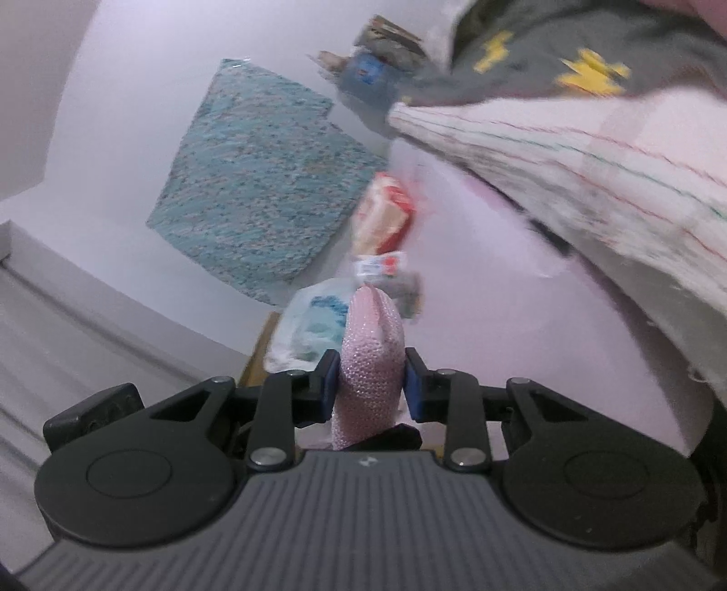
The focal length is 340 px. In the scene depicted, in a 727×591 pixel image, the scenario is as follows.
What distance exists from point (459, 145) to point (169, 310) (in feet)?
6.032

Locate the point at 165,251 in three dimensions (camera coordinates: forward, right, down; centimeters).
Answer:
(198.2, -135.4, -17.0)

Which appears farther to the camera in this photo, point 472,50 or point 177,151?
point 177,151

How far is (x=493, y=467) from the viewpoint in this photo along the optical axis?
5.4 cm

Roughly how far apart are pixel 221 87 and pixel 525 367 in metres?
2.085

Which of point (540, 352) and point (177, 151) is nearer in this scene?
point (540, 352)

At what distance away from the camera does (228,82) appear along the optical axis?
1.616 meters

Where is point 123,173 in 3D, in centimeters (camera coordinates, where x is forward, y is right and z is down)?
(173.3, -160.2, -67.9)

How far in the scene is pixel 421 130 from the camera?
40.9cm

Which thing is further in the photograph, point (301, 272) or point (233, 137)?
point (301, 272)

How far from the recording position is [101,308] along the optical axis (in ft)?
4.916

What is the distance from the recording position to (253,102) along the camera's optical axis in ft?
5.540

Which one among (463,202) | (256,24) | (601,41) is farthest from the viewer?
(256,24)

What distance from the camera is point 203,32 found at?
4.747 feet

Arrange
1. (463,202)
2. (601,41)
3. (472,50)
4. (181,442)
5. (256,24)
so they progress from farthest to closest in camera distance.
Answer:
(256,24), (472,50), (463,202), (601,41), (181,442)

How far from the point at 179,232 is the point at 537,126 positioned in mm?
2251

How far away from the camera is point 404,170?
548 millimetres

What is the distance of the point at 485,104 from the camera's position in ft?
0.848

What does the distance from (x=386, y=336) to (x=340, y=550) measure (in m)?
0.082

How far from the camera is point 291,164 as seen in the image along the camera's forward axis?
1.866m

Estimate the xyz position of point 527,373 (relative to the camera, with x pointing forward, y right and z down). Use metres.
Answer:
(0.164, 0.087, 0.052)

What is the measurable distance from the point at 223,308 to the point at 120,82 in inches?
65.57

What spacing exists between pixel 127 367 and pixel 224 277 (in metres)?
0.889
